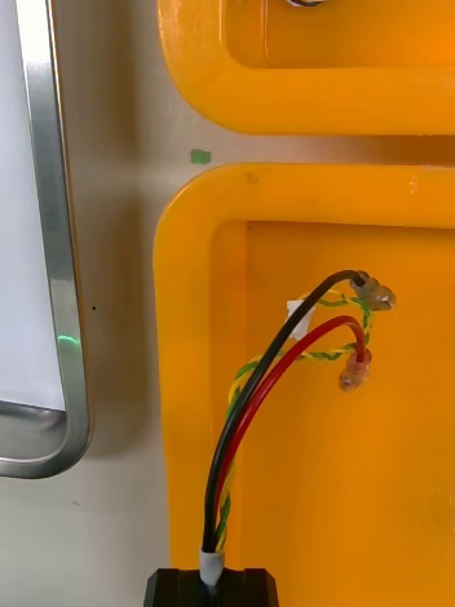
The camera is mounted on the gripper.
Question: Find how much deeper the spot at pixel [93, 509] is than the spot at pixel [145, 5] in this image.
Answer: 3.2 in

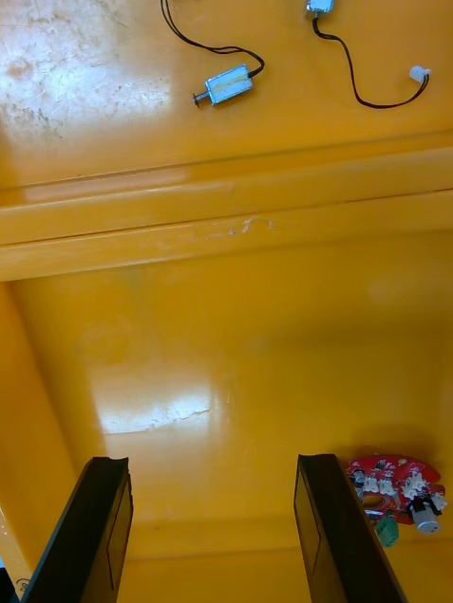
Question: Find how much deeper the spot at pixel [434, 300] is than the spot at pixel [424, 161] in this image.
Answer: 3.5 in

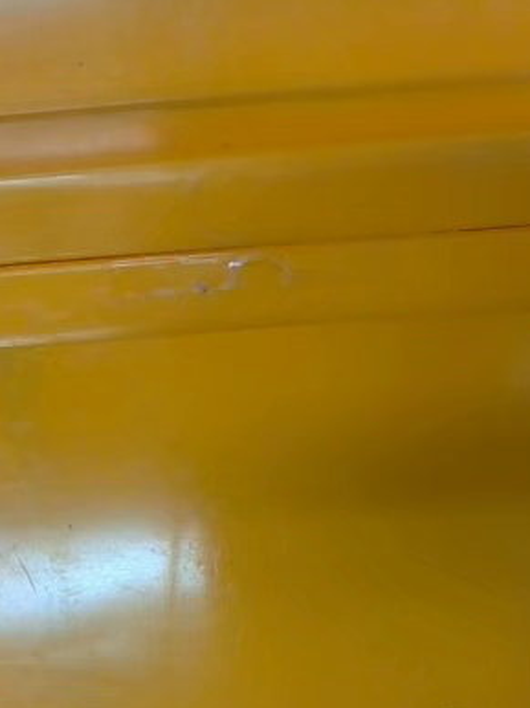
Question: Find how much deeper the spot at pixel [81, 472] is than the spot at pixel [321, 173] in this image.
Answer: 3.7 in

